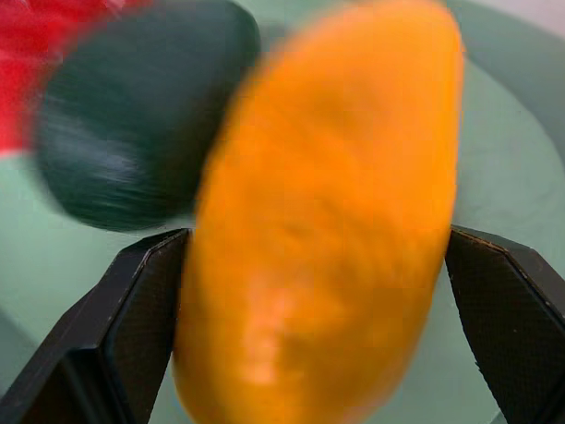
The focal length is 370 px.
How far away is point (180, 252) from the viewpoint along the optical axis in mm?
83

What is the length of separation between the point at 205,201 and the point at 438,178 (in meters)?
0.05

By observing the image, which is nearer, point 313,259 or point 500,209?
point 313,259

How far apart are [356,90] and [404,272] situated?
0.04 meters

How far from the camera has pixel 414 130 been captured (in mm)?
78

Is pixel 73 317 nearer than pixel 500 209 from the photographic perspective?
Yes

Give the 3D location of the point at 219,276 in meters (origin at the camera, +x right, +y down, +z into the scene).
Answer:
(-0.013, 0.013, 0.075)

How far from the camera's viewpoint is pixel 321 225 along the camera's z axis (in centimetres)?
7.0

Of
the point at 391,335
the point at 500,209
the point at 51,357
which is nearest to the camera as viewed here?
the point at 51,357

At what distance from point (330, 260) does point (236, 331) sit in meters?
0.02

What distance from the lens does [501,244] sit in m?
0.07

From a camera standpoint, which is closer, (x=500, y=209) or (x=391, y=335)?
(x=391, y=335)

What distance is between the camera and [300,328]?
0.07 metres

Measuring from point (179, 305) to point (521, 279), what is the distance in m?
0.07

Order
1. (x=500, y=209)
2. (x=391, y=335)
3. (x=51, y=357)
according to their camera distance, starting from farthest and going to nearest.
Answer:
(x=500, y=209) > (x=391, y=335) > (x=51, y=357)

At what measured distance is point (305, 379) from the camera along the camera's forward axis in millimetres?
68

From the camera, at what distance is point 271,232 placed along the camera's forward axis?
7.2 cm

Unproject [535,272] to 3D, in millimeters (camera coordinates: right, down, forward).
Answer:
(48, 11, 68)

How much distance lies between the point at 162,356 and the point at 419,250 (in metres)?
0.06

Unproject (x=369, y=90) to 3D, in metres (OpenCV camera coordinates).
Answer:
(0.018, -0.025, 0.074)

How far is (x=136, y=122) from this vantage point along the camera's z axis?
81 mm

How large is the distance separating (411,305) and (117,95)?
0.264 ft

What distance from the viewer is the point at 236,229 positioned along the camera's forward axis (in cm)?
7.5
